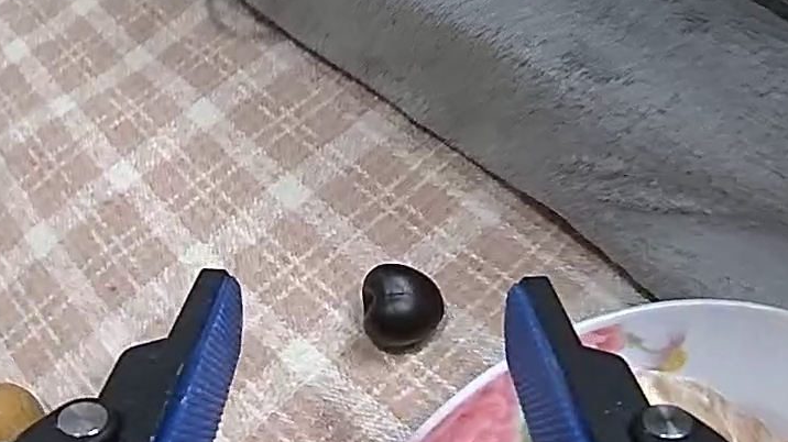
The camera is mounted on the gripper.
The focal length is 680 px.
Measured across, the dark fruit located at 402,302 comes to 1.0 in.
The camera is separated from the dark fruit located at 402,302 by 7.3 in.
